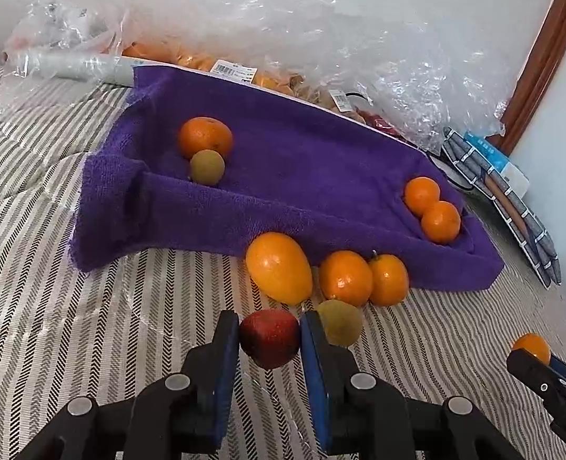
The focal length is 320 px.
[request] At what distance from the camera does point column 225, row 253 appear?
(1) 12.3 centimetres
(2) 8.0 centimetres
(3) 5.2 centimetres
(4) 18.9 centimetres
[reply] 4
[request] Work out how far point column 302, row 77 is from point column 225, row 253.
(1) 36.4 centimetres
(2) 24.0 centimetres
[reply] 1
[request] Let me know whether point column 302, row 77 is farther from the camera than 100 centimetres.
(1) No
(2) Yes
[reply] 1
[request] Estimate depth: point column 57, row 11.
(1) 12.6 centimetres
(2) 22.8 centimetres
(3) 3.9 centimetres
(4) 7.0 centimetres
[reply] 2
